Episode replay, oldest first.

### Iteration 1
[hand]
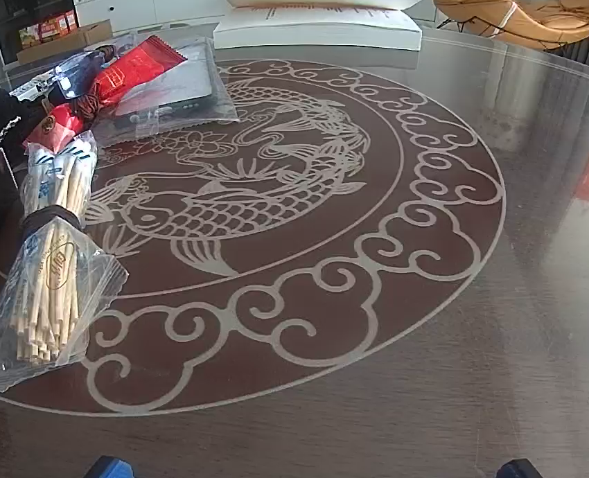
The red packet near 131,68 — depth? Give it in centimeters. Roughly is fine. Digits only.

27

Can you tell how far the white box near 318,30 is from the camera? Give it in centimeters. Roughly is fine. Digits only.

39


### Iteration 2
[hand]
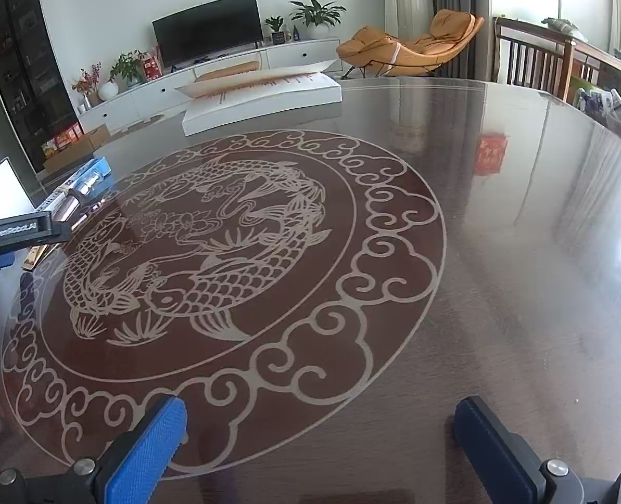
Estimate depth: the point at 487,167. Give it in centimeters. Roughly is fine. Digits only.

24

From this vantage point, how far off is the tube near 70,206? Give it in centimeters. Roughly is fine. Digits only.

27

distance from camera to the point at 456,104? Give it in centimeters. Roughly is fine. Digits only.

36

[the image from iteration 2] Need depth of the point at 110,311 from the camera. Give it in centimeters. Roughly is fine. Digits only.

17

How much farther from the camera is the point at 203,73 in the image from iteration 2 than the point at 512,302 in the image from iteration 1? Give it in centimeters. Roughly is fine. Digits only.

214


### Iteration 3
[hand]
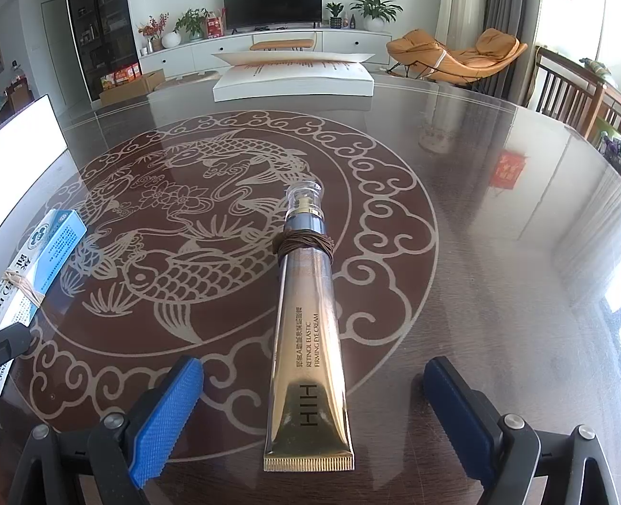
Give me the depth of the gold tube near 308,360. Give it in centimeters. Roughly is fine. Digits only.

10

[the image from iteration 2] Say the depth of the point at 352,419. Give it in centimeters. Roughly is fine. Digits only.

11

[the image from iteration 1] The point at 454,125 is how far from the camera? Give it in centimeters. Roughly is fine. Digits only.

26

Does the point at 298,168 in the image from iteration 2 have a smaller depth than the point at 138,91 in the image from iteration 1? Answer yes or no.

Yes.

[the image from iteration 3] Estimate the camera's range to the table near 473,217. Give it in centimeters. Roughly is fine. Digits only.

18

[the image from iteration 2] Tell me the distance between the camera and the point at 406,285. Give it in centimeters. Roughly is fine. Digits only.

15

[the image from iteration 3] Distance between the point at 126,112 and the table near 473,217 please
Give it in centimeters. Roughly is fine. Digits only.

49

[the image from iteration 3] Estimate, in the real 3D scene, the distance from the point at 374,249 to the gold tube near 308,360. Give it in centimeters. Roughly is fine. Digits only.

8

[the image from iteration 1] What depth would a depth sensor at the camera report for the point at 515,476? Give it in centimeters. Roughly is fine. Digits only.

8

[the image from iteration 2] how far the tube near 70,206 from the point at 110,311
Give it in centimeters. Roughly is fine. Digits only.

19

